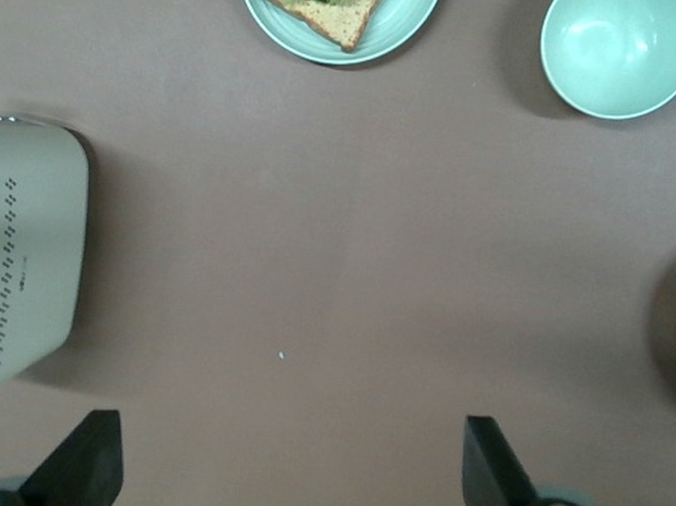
1. how far between the spot at (342, 108) and the spot at (168, 439)
A) 41 cm
B) 64 cm
A) 41 cm
2. Tell me the distance between the camera and the spot at (342, 108).
A) 115 cm
B) 232 cm
C) 468 cm
D) 57 cm
D) 57 cm
3. please estimate depth for the spot at (186, 440)
A) 9 cm
B) 65 cm
C) 18 cm
D) 34 cm
B) 65 cm
